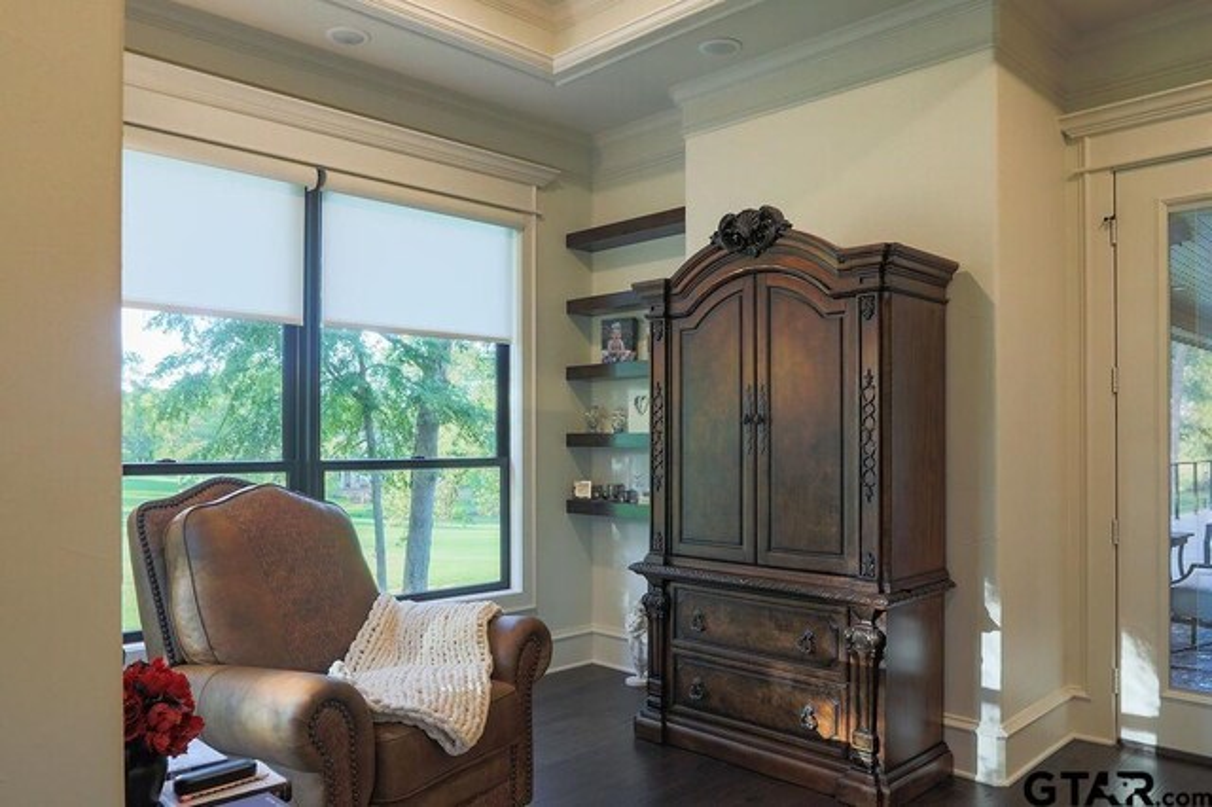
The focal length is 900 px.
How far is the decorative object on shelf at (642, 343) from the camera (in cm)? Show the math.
Edges: (646, 320), (642, 361)
Actual span ≈ 21.2 cm
Span in pixels = √((646 - 642)² + (361 - 320)²) = 41 px
Distance = focal length × actual span / span in pixels = 900 × 21.2 / 41 = 465.4 cm
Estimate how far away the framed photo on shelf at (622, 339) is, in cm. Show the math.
Edges: (620, 317), (620, 362)
Actual span ≈ 23.4 cm
Span in pixels = 362 - 317 = 45 px
Distance = focal length × actual span / span in pixels = 900 × 23.4 / 45 = 468.0 cm
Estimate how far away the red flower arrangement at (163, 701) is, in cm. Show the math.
Edges: (161, 657), (161, 756)
Actual span ≈ 18.6 cm
Span in pixels = 756 - 657 = 99 px
Distance = focal length × actual span / span in pixels = 900 × 18.6 / 99 = 169.1 cm
